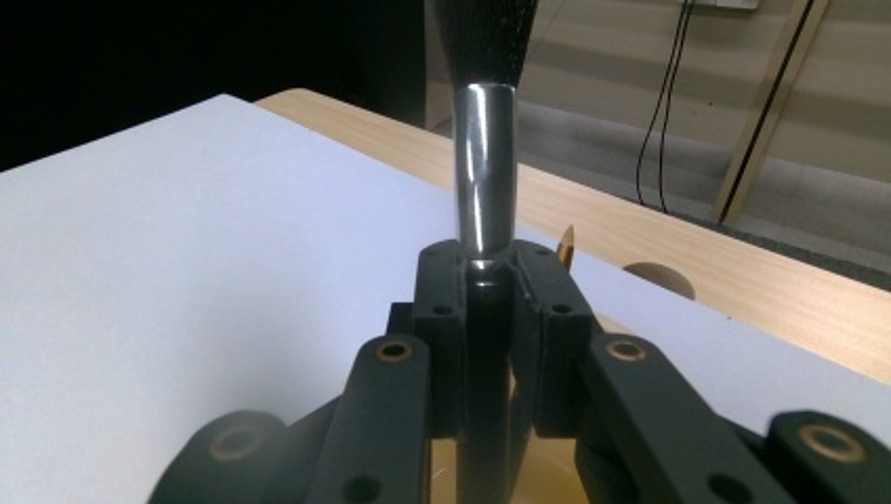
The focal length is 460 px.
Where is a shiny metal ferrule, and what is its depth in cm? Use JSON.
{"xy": [484, 99], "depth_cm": 8.0}
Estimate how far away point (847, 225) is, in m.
1.23
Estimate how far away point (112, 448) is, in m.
0.21
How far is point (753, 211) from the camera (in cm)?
135.6
